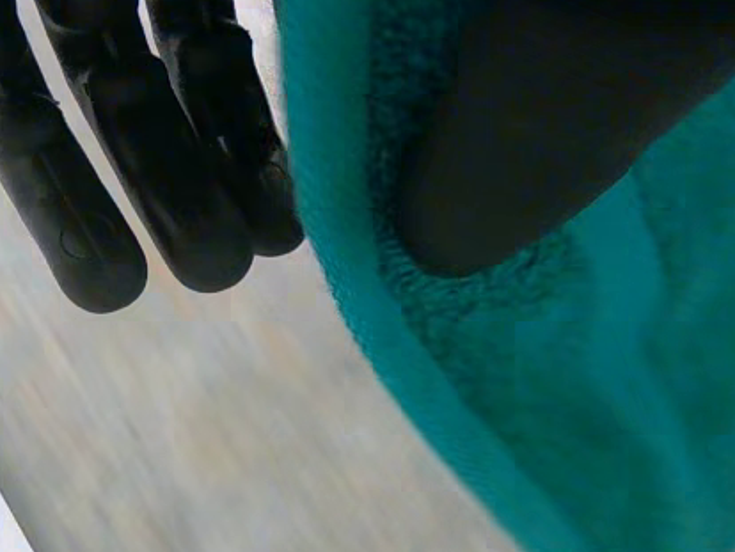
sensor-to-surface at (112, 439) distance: 56.4 cm.
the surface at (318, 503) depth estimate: 54.6 cm.
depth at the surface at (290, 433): 55.8 cm.
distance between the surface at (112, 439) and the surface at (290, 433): 15.2 cm.
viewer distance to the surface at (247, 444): 55.8 cm.
